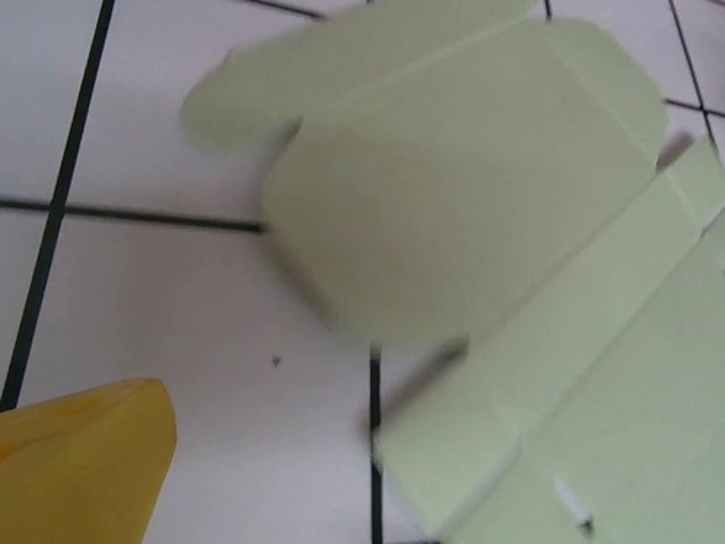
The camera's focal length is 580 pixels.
What distance separates the card at x=467, y=183 from the camera?
About 9.5 inches
lateral offset of the card at x=467, y=183 from the gripper fingers?
Right: 0.2 inches
